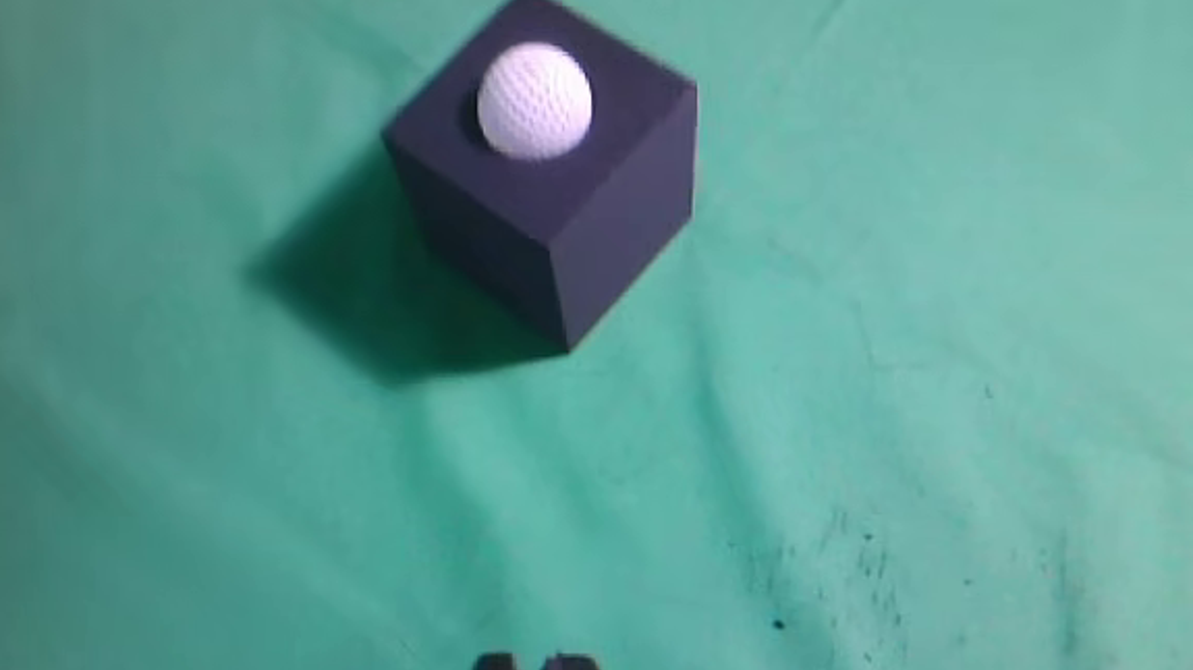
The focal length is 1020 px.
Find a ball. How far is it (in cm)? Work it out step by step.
Location: (534, 98)
Edge pixels: (535, 42), (535, 160)
Size in the image = 160 - 42 = 118 px
Real size ~ 4.3 cm
Distance from the camera = focal length * real size / size in the image = 1020 * 4.3 / 118 = 37.2 cm
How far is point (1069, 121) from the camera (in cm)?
43.0
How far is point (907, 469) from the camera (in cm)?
38.4
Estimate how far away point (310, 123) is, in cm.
48.2
